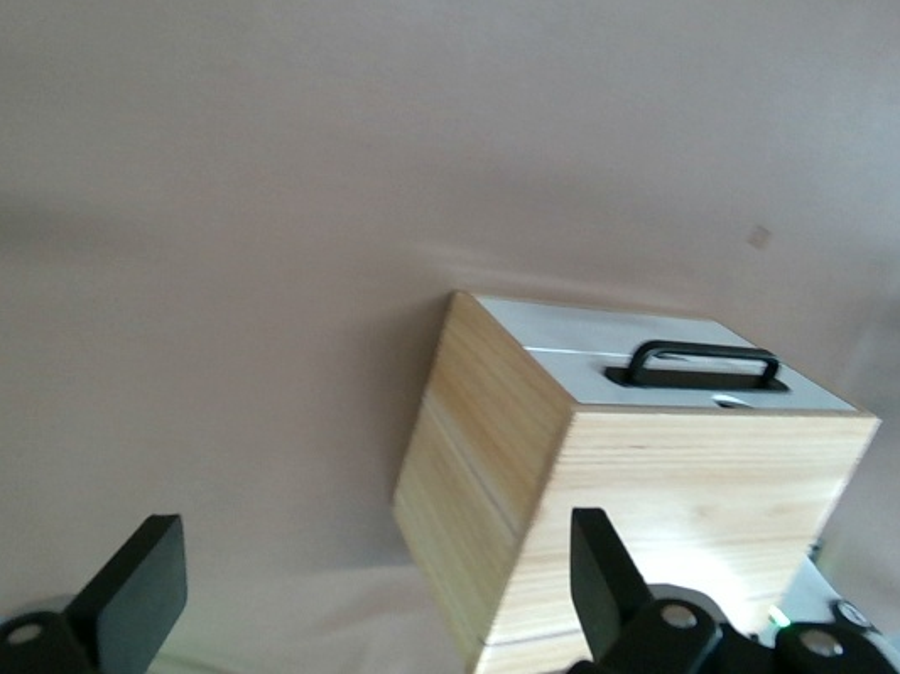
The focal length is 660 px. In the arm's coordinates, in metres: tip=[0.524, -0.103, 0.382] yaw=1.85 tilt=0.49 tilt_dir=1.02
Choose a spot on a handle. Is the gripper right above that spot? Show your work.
Handle: pixel (647, 352)
Where the gripper would land: (231, 154)
Offset right in the image ≈ 0.278 m
Offset up in the image ≈ -0.146 m
Image right, in the arm's axes = (cos(yaw), sin(yaw)) = (cos(1.85), sin(1.85)) = (-0.276, 0.961)
Image up, in the arm's axes = (-sin(yaw), cos(yaw)) = (-0.961, -0.276)
Move = offset right * image right + offset up * image up = 0.278 * (-0.276, 0.961) + (-0.146) * (-0.961, -0.276) = (0.064, 0.307) m
Goal = tip + move = (0.524, -0.103) + (0.064, 0.307) = (0.588, 0.204) m
Distance to move = sqrt(0.064^2 + 0.307^2) = 0.314 m
Lined up (within 0.02 m)? 0.314 >= 0.02, so no
